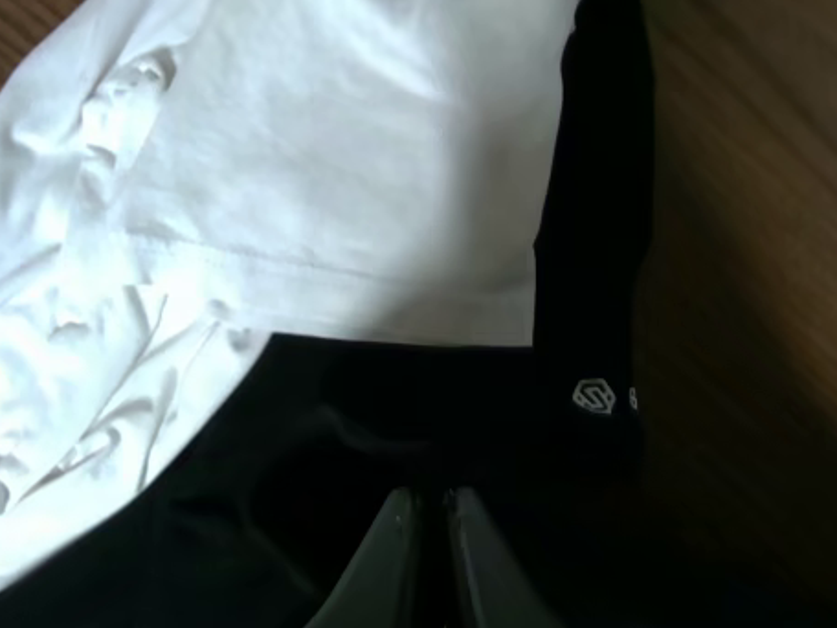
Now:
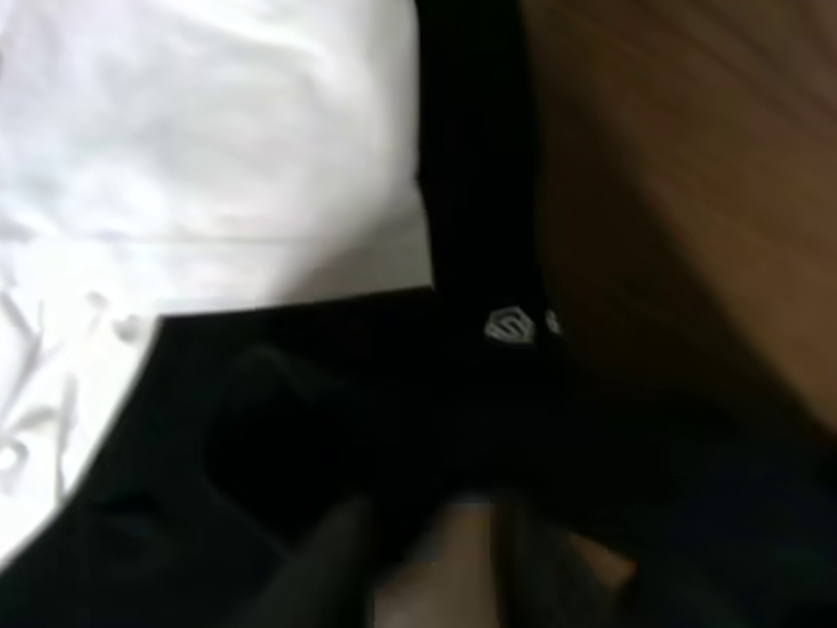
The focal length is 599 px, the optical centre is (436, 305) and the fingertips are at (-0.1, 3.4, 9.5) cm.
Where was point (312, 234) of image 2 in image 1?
[429, 279]
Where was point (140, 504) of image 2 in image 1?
[219, 509]
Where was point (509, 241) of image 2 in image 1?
[605, 316]
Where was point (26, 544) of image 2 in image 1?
[95, 527]
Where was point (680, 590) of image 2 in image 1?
out of view
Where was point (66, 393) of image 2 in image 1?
[166, 388]
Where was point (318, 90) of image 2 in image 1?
[462, 147]
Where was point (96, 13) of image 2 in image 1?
[274, 42]
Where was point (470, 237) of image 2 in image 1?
[572, 307]
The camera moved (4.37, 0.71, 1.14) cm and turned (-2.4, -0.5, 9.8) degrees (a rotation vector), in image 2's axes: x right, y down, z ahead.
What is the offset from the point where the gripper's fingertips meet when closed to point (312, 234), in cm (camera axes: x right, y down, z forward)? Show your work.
Same point in image 1: (429, 279)
Lens distortion: small
Without the rotation = (429, 279) rotated by (2.4, 0.5, -9.8) degrees = (428, 255)
Parallax in x = 428 − 312 = 116 px
Pixels from centre = 428 − 436 = -8 px
Depth = (focal length × move right − pixels from centre × move ahead) ÷ parallax = (599 × 4.37 − (-8) × 1.14) ÷ 116 = (2617.63 − (-9.12)) ÷ 116 = 2626.75 ÷ 116 = 22.6 cm
Right of the camera = (x − centre x) × depth ÷ focal length = (312 − 436) × 22.6 ÷ 599 = -4.7 cm
Down from the camera = (y − centre y) × depth ÷ focal length = (234 − 305) × 22.6 ÷ 599 = -2.7 cm
From the fingertips = (right, down, depth) − fingertips = (-4.7, -2.7, 22.6) − (-0.1, 3.4, 9.5) = (-4.6, -6.1, 13.1) cm
Between the fingers? no
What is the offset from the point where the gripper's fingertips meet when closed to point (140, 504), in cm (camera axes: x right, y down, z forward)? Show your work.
Same point in image 1: (219, 509)
Lens distortion: small
Without the rotation = (219, 509) rotated by (2.4, 0.5, -9.8) degrees = (263, 514)
Parallax in x = 263 − 140 = 123 px
Pixels from centre = 263 − 436 = -173 px
Depth = (focal length × move right − pixels from centre × move ahead) ÷ parallax = (599 × 4.37 − (-173) × 1.14) ÷ 123 = (2617.63 − (-197.22)) ÷ 123 = 2814.85 ÷ 123 = 22.9 cm
Right of the camera = (x − centre x) × depth ÷ focal length = (140 − 436) × 22.9 ÷ 599 = -11.3 cm
Down from the camera = (y − centre y) × depth ÷ focal length = (504 − 305) × 22.9 ÷ 599 = 7.6 cm
From the fingertips = (right, down, depth) − fingertips = (-11.3, 7.6, 22.9) − (-0.1, 3.4, 9.5) = (-11.2, 4.2, 13.4) cm
Between the fingers? no
